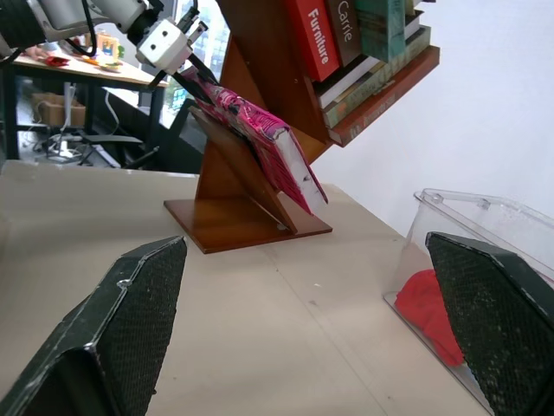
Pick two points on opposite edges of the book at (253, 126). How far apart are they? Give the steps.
True span ≈ 20.8 cm
Endpoints: (214, 84), (325, 203)
Span in pixels = √((325 - 214)² + (203 - 84)²) = 163 px
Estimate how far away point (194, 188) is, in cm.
69.4
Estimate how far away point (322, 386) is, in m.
0.34
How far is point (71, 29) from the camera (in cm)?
37.6
